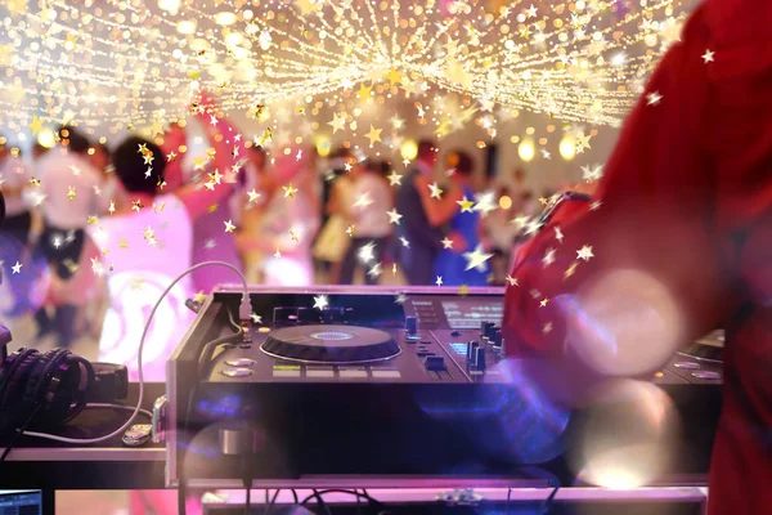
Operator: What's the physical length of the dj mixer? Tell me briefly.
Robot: The overall length of the dj mixer works out to 64 centimetres.
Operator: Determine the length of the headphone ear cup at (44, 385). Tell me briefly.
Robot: The object referred to as the headphone ear cup at (44, 385) is roughly 10 centimetres long.
